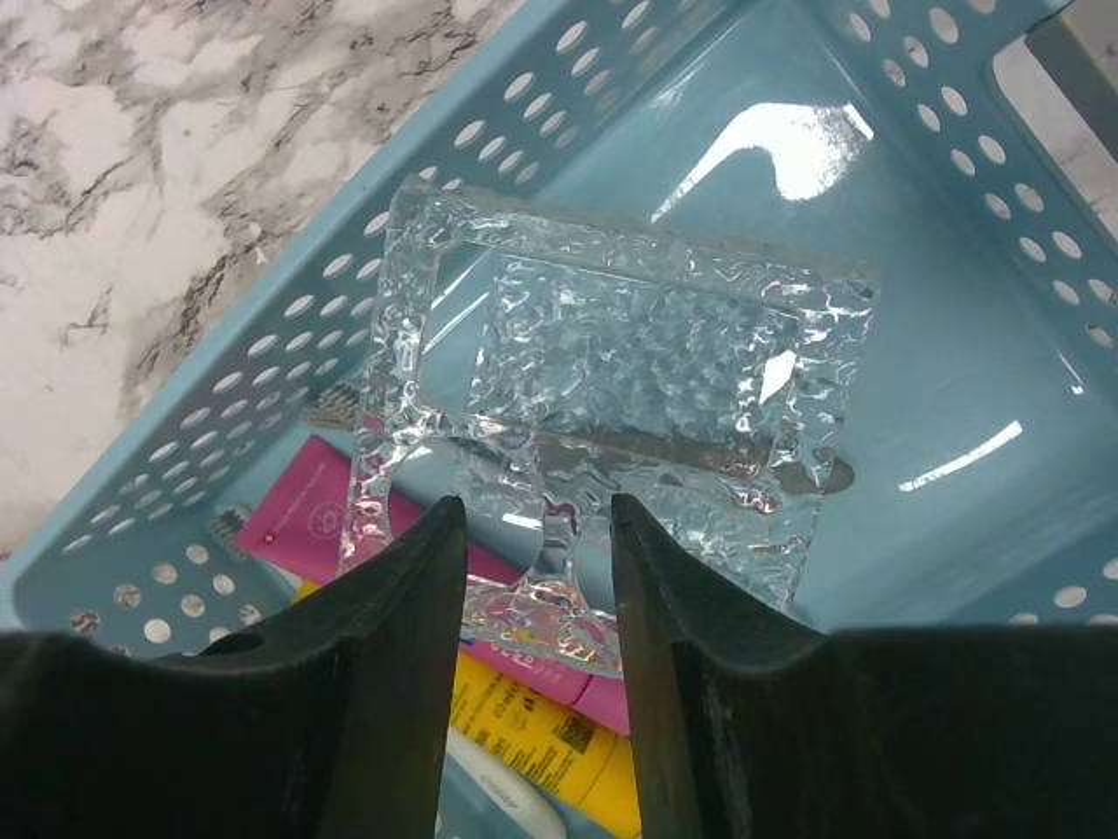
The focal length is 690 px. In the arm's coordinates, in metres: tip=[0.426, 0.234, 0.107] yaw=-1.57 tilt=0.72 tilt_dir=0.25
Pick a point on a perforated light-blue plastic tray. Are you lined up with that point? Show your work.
Perforated light-blue plastic tray: at (828, 126)
Going straight down, the gripper lands at: (540, 511)
Offset right in the image ≈ 0.068 m
Offset up in the image ≈ 0.095 m
Image right, in the arm's axes = (cos(yaw), sin(yaw)) = (cos(-1.57), sin(-1.57)) = (0.001, -1.000)
Image up, in the arm's axes = (-sin(yaw), cos(yaw)) = (1.000, 0.001)
Move = offset right × image right + offset up × image up = 0.068 × (0.001, -1.000) + 0.095 × (1.000, 0.001) = (0.095, -0.068) m
Target = tip + move = (0.426, 0.234) + (0.095, -0.068) = (0.521, 0.166) m
Distance to move = √(0.095² + (-0.068)²) = 0.117 m
Lined up (within 0.02 m)? 0.117 ≥ 0.02, so no
